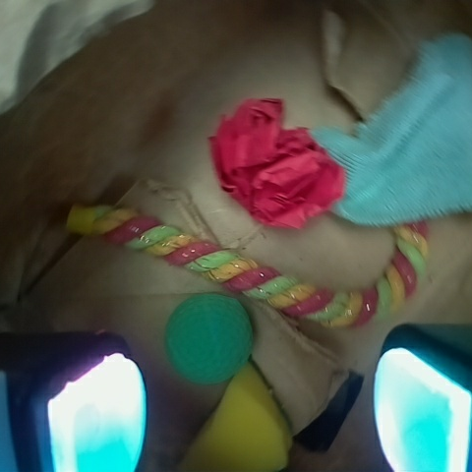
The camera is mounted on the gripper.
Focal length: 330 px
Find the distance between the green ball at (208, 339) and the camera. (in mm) 153 millimeters
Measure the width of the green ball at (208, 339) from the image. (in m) 0.042 meters
